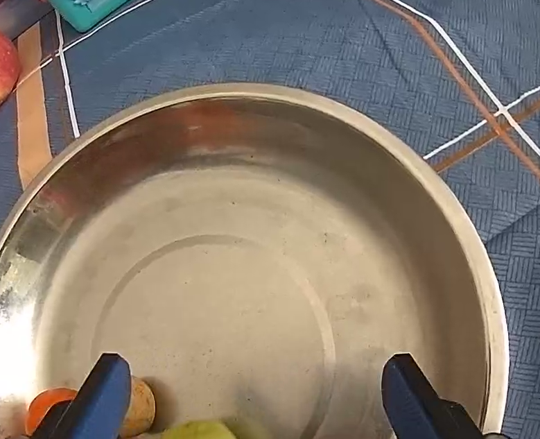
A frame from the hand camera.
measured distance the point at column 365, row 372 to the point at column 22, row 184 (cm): 21.7
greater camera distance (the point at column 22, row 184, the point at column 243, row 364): point at column 22, row 184
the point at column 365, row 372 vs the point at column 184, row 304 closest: point at column 365, row 372
